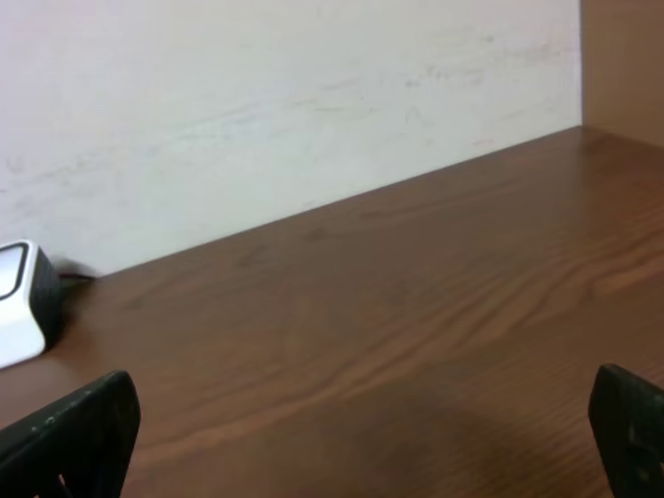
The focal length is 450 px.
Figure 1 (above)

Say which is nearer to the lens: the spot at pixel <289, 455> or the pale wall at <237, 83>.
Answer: the spot at pixel <289, 455>
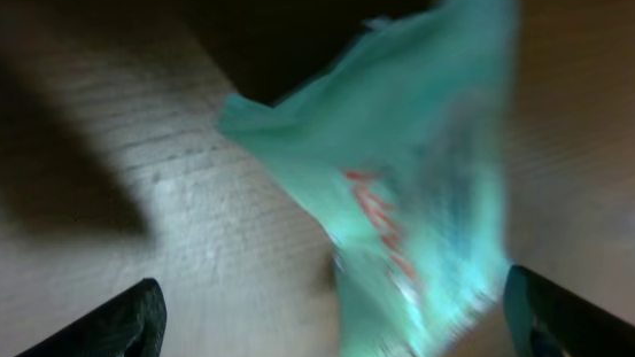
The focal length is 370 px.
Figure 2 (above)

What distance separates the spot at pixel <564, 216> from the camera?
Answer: 8.1 inches
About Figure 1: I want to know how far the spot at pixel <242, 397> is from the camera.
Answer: 13.8 inches
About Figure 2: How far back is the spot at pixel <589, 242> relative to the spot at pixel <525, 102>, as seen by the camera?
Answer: 3.4 inches
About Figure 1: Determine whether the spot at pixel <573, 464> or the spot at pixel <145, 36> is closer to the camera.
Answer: the spot at pixel <573, 464>
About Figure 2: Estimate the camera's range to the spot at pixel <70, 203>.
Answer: 3.8 inches
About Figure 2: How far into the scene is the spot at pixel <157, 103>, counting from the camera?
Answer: 3.7 inches
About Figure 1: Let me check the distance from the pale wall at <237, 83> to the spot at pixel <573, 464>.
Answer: 19.8 inches
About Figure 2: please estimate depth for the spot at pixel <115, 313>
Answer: 3.1 inches
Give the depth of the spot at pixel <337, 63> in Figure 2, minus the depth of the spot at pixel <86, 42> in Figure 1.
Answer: -15.2 inches
